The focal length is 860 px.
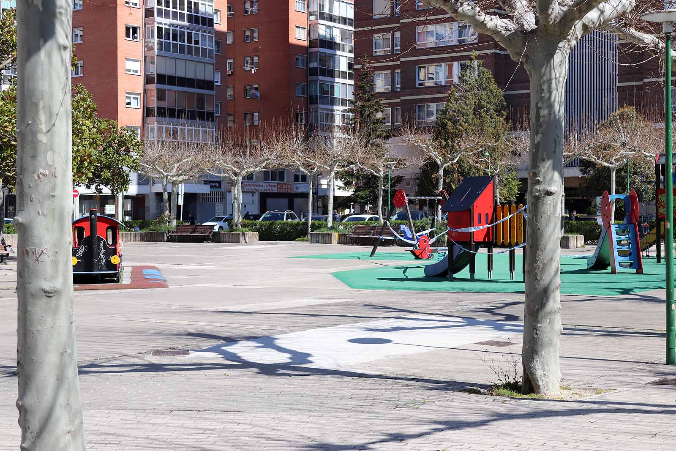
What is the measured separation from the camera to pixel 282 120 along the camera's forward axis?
3130 inches

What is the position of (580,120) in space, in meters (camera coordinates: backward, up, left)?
(-64.12, 7.83, -18.07)

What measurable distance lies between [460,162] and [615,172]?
33.5 feet

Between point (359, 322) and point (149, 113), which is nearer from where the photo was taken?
point (359, 322)

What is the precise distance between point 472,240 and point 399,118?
171 feet

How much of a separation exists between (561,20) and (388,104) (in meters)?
66.3

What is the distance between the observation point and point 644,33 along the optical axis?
12.0 m

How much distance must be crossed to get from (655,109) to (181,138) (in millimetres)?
35510

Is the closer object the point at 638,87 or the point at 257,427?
the point at 257,427

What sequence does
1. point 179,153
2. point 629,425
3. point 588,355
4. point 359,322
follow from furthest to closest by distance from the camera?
1. point 179,153
2. point 359,322
3. point 588,355
4. point 629,425

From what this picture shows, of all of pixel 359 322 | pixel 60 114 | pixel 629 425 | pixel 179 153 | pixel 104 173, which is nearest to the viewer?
pixel 60 114

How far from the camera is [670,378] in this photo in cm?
862

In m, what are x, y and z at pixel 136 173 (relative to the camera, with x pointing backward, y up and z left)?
(-67.81, 4.06, 15.88)

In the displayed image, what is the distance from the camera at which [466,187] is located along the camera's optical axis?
22.5 metres

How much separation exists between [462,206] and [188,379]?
13270 millimetres

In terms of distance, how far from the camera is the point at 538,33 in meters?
7.90

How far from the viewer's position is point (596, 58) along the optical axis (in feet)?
206

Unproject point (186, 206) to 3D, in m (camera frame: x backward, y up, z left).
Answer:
(-75.25, 1.62, 13.23)

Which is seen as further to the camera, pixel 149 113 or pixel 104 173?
pixel 149 113

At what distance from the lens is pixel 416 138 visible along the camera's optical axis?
164 ft

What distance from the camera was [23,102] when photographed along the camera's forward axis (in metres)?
3.74

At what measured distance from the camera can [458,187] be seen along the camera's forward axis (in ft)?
73.5

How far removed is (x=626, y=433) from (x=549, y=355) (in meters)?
1.53
